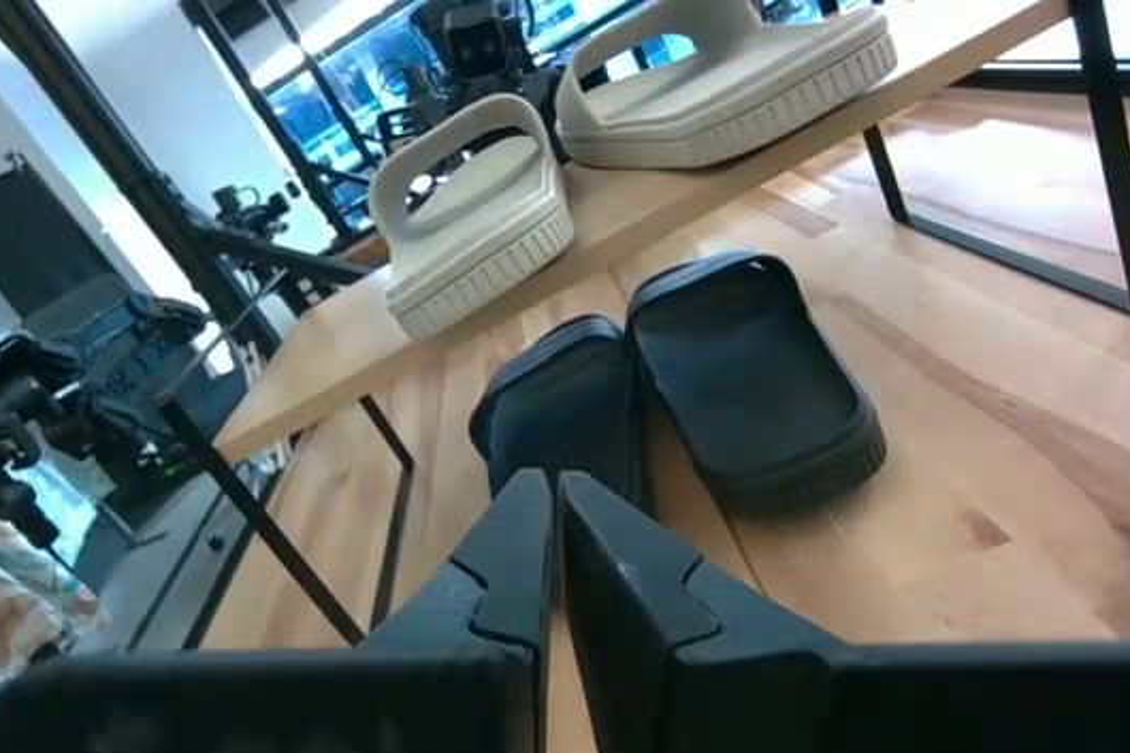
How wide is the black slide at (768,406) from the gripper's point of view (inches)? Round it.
3 in
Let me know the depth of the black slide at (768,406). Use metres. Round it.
0.34 m
